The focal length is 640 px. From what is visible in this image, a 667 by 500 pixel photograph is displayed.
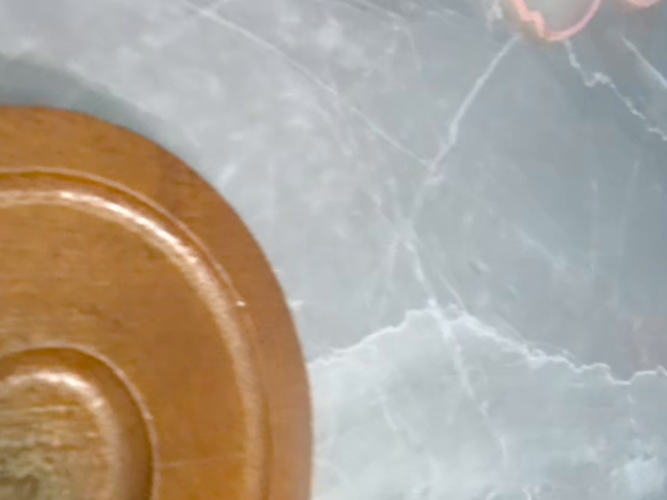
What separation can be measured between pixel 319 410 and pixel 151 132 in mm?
68

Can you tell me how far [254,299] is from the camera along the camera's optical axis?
0.119 meters

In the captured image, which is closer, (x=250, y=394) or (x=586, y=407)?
(x=250, y=394)

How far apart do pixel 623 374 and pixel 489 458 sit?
0.080 metres

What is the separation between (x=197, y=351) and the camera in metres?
0.109

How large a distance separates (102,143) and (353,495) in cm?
9.9

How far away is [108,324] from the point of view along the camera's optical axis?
0.097 metres

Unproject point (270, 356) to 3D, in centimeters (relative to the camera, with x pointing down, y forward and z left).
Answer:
(1.8, 12.2, 1.2)

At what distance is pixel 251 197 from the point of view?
0.133 m

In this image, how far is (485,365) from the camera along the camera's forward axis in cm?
19.6

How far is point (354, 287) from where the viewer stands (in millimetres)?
156

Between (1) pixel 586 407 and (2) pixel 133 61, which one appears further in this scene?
(1) pixel 586 407

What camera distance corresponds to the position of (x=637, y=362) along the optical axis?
10.47 inches

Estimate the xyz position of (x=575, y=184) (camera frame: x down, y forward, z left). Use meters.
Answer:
(-0.018, 0.234, -0.067)

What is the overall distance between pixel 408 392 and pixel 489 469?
0.042m

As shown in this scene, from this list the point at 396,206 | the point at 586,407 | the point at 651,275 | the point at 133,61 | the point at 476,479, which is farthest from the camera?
the point at 651,275

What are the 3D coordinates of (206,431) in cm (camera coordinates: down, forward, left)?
(2.9, 11.1, 2.2)

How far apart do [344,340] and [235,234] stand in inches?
1.86

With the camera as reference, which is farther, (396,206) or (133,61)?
(396,206)

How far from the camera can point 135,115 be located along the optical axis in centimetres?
11.2

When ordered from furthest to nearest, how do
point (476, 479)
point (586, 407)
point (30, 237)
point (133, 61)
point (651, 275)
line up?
point (651, 275), point (586, 407), point (476, 479), point (133, 61), point (30, 237)

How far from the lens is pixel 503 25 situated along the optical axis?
20.5 centimetres

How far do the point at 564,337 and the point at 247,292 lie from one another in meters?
0.137
